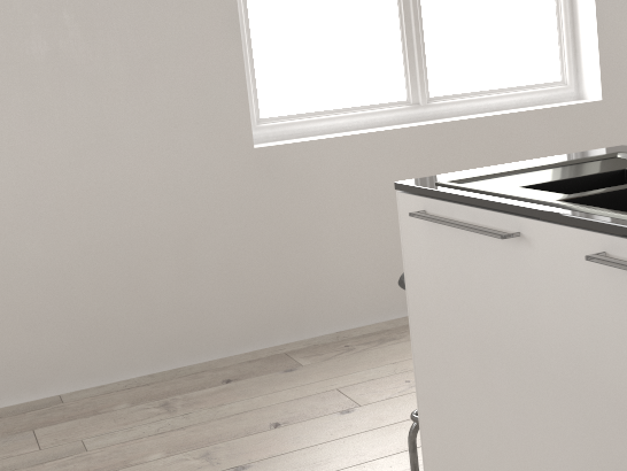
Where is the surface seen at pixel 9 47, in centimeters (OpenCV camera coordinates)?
(-110, -69, 377)

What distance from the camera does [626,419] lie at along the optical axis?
5.17 feet

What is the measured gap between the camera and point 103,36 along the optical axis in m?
3.88

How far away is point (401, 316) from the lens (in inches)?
177

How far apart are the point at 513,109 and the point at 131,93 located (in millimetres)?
1812

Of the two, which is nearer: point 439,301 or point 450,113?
point 439,301

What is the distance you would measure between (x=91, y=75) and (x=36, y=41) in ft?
0.75

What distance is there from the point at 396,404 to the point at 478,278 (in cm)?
154

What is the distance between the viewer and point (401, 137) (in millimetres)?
4381

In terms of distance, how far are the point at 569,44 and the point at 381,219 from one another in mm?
1343

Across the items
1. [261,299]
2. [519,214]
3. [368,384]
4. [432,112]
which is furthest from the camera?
[432,112]

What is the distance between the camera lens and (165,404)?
370cm

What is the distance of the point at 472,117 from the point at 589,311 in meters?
2.97

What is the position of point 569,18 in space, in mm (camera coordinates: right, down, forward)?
(1238, -1049, 4795)

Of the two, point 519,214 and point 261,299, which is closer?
point 519,214

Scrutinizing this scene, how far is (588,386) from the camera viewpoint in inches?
65.3

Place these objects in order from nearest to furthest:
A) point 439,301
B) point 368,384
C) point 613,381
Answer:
1. point 613,381
2. point 439,301
3. point 368,384

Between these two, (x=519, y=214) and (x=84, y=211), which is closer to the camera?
(x=519, y=214)

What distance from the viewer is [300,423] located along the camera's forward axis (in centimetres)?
336

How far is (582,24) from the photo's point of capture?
4.77 m

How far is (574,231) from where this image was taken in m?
1.62

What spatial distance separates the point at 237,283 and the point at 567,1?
6.93 feet

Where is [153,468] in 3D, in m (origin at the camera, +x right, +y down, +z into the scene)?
(-0.48, 0.69, 3.15)
